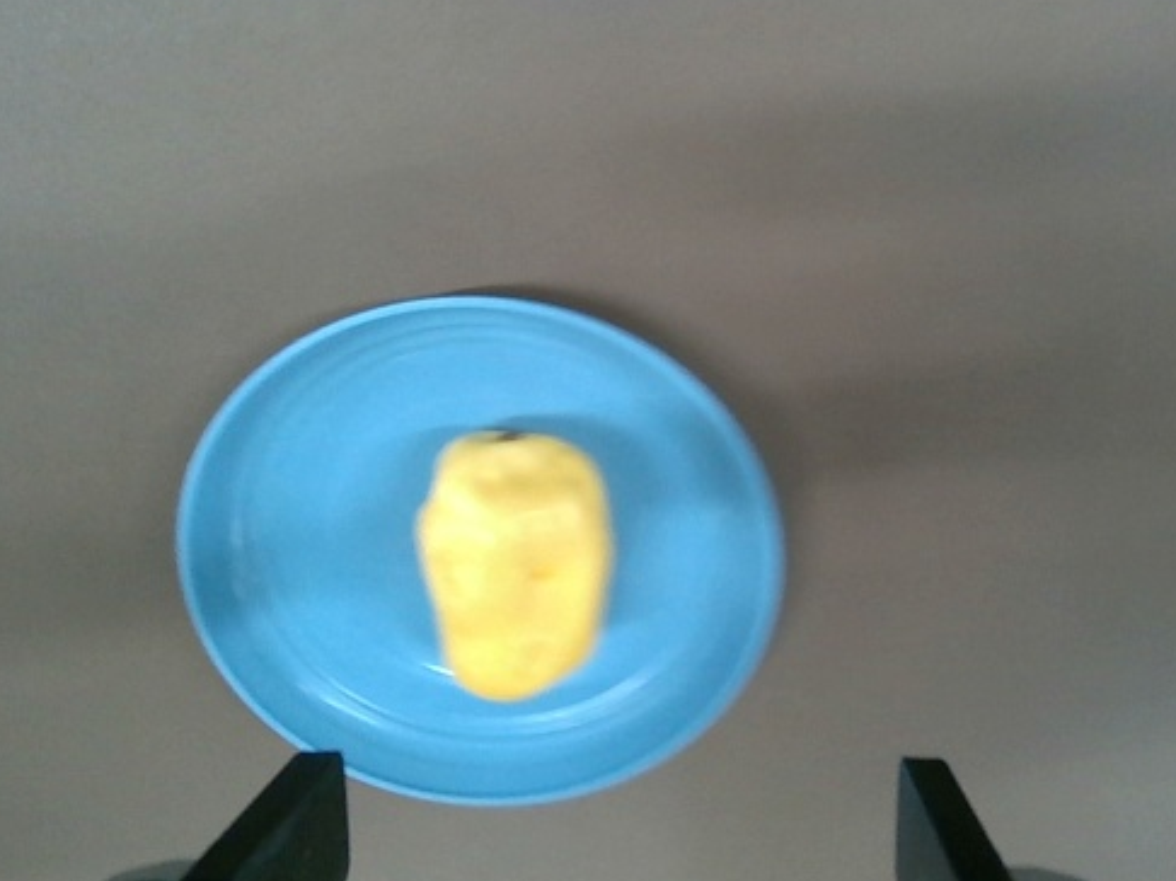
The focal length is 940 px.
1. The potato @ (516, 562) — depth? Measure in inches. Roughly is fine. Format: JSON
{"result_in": 11}
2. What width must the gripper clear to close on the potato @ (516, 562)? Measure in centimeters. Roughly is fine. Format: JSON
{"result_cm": 6}
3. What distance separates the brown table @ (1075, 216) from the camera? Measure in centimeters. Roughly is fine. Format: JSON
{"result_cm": 31}
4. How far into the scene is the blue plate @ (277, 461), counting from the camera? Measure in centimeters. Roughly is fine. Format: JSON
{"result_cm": 31}
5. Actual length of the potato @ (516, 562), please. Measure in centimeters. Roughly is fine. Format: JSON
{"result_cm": 9}
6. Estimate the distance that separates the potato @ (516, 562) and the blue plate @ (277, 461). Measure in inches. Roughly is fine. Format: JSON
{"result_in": 4}
